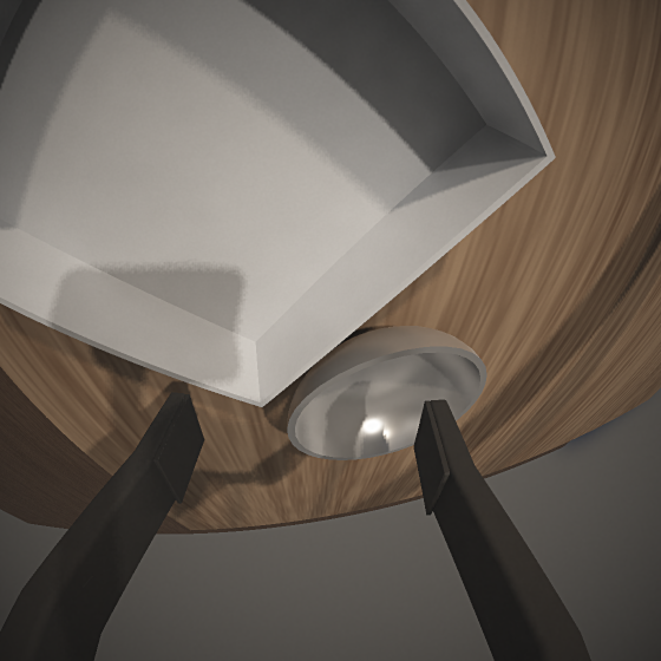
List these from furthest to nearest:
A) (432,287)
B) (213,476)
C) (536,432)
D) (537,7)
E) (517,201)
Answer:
1. (536,432)
2. (213,476)
3. (432,287)
4. (517,201)
5. (537,7)

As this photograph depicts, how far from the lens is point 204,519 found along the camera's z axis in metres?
0.304

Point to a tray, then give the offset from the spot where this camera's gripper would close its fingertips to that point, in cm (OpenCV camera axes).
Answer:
(244, 171), offset (-1.3, -7.3, -3.6)

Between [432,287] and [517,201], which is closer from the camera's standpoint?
[517,201]

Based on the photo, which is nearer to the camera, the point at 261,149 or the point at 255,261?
the point at 261,149

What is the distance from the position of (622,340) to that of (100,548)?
34.4 centimetres

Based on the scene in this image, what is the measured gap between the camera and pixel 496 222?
0.354 feet

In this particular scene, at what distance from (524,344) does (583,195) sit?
0.093m

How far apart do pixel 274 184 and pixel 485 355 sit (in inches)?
5.59

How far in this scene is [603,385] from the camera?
280mm

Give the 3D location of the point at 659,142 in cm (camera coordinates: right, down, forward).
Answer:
(15.0, -8.6, 8.5)

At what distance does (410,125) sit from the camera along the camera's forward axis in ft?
0.250

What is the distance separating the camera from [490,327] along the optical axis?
0.500 feet

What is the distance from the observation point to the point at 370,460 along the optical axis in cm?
24.5

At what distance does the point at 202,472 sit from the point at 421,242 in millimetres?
208

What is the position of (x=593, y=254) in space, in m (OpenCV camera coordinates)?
(0.129, -0.038, 0.130)

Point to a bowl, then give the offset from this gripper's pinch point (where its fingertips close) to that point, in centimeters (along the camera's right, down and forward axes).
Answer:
(381, 391), offset (3.4, -0.3, 5.0)

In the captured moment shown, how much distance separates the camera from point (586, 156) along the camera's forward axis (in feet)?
0.296

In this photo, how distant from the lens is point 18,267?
2.48 inches
